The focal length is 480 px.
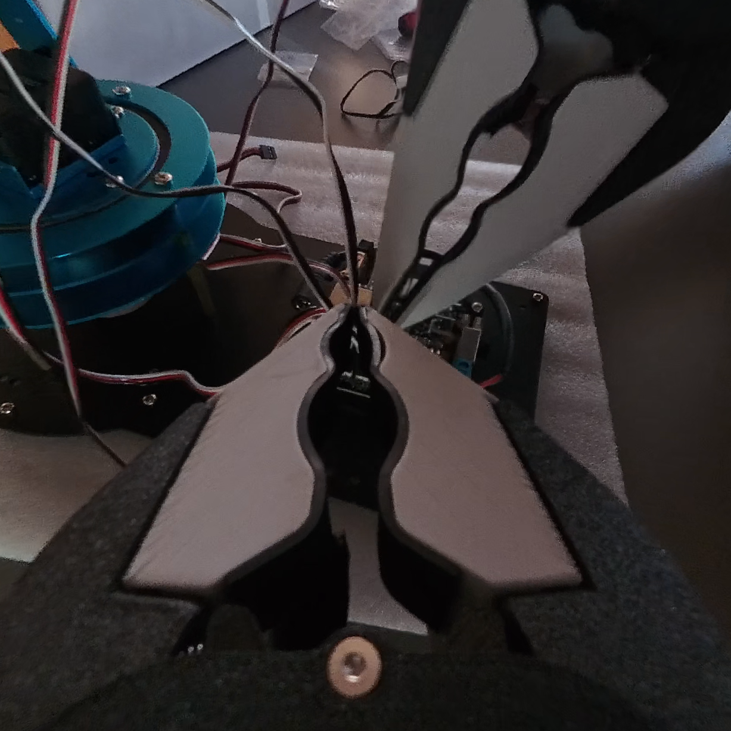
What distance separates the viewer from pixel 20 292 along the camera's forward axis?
0.505 ft

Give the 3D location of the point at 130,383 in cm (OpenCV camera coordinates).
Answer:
(-10.0, 0.7, 20.1)

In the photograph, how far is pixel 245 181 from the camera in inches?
11.67

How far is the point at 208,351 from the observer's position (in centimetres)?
21.4

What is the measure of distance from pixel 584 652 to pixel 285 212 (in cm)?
26.8

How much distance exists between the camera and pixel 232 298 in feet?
0.76

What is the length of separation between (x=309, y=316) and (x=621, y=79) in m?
0.15

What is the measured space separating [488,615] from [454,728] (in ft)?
0.05

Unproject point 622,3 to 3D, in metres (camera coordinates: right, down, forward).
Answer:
(0.068, -0.096, 0.125)

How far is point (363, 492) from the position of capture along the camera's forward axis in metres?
0.18

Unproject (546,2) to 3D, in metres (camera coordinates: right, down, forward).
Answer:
(0.051, -0.104, 0.135)

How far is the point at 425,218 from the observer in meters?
0.15

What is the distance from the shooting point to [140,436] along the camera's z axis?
19.6 cm

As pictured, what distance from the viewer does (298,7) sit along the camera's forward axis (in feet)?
1.53

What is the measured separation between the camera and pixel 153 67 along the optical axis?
363 millimetres
